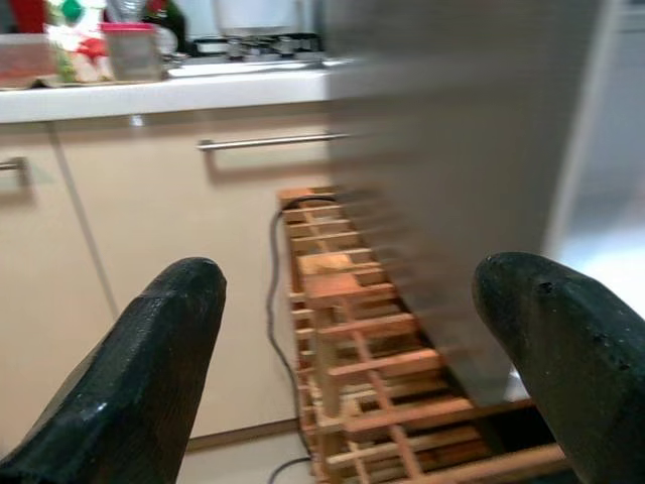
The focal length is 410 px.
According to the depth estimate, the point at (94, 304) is 67.0 cm from the camera.
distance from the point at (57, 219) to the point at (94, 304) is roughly 15.5 cm
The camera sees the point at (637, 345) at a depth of 6.0 cm.
